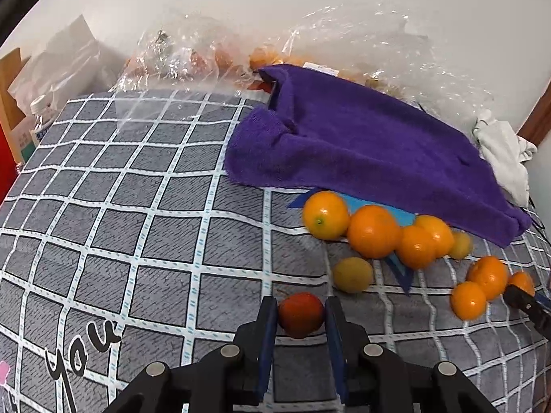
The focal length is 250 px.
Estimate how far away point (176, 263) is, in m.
0.136
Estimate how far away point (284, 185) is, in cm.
19.3
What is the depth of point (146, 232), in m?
0.141
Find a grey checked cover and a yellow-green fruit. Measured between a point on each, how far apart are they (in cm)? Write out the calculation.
Grey checked cover: at (124, 253), depth ~ 12.8 cm
Yellow-green fruit: at (354, 273), depth ~ 14.7 cm
Gap across the image ~ 14.5 cm
Depth gap = 14.7 - 12.8 = 1.9 cm
Total distance = sqrt(gap across the image**2 + depth gap**2) = sqrt(14.5**2 + 1.9**2) = 14.6 cm
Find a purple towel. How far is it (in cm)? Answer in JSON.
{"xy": [334, 133], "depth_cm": 25.5}
